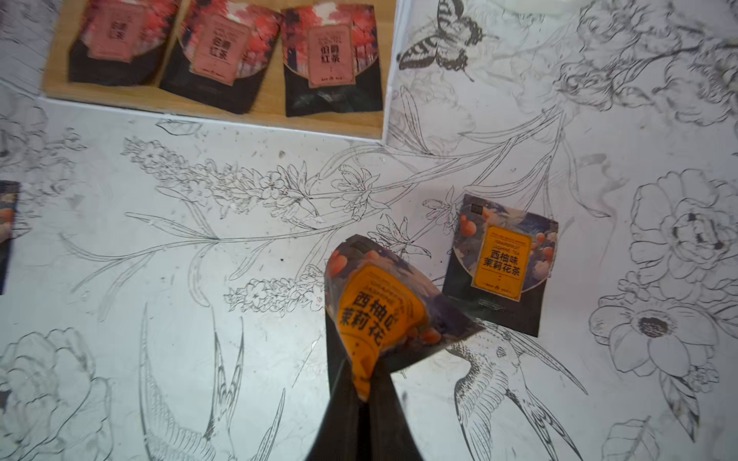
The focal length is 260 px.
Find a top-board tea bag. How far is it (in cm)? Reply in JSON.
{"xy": [329, 32], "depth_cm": 21.7}
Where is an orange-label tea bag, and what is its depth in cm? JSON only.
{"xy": [226, 35], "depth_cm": 21.7}
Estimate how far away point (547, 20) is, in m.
0.23
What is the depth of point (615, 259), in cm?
21.5
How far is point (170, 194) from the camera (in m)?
0.22
